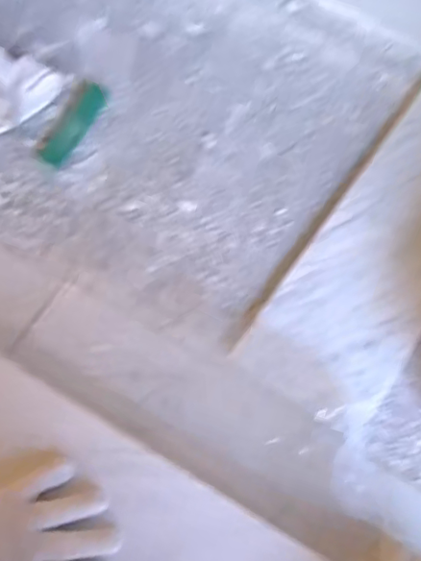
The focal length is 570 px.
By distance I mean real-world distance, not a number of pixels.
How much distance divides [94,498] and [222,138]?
42.6 centimetres

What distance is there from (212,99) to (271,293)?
254mm

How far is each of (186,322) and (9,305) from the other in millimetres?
179

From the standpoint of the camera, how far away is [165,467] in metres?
0.488

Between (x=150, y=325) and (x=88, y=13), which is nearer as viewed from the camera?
(x=150, y=325)

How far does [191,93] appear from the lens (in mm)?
712

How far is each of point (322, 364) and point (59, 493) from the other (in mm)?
286

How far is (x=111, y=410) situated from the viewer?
0.543 meters

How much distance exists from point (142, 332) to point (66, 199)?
0.586 ft

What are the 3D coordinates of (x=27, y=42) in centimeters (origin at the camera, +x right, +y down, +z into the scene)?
(-21.7, -27.5, 72.9)

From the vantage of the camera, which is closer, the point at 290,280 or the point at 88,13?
the point at 290,280

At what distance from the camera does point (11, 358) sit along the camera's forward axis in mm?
548

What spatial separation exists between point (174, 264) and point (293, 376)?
175 millimetres

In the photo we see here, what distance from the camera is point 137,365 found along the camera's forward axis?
0.565m

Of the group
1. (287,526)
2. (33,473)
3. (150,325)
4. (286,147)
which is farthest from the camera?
(286,147)

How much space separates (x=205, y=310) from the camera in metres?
0.597

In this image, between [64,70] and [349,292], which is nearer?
[349,292]

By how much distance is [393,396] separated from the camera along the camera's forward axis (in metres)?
0.576

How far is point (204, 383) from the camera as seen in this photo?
56.0 cm

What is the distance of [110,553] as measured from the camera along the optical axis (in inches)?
17.83

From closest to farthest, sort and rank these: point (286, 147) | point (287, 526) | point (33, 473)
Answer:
point (33, 473) → point (287, 526) → point (286, 147)

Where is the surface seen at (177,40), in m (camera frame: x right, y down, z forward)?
(-0.040, -0.285, 0.746)

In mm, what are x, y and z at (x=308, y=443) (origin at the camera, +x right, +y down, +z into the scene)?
(96, 161, 535)
